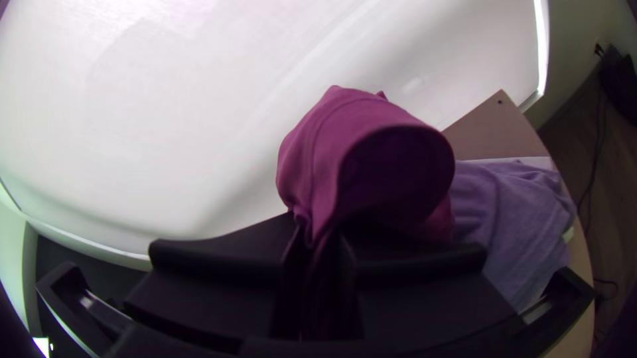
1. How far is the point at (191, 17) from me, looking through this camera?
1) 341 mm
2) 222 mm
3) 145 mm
2
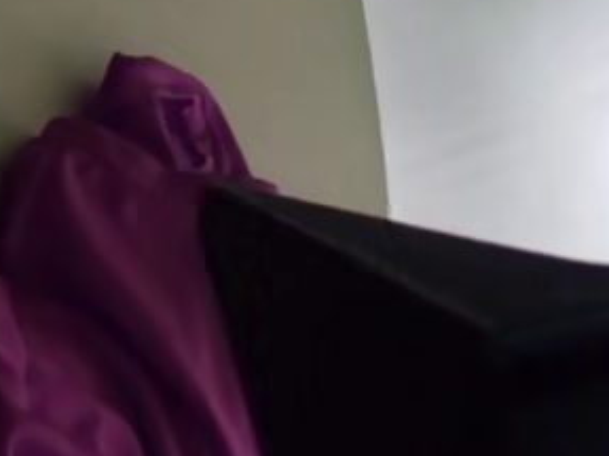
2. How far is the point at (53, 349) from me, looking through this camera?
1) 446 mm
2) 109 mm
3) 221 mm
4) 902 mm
3
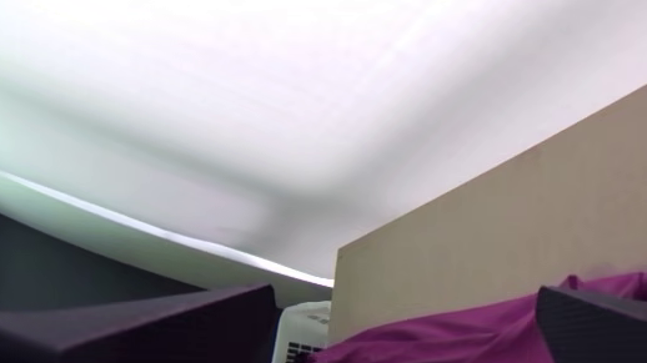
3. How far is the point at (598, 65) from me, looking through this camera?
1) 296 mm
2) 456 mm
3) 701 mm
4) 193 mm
2
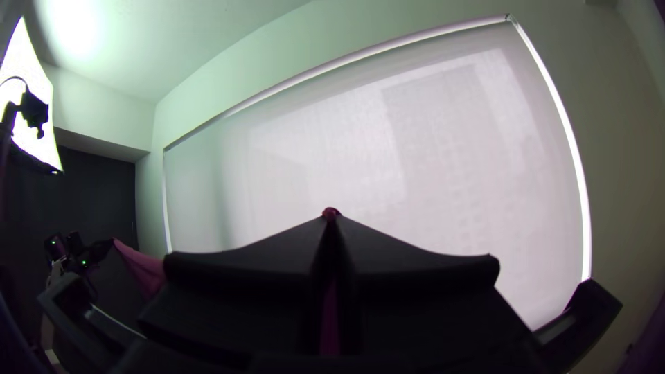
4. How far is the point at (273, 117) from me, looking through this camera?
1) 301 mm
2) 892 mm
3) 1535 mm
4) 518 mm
2
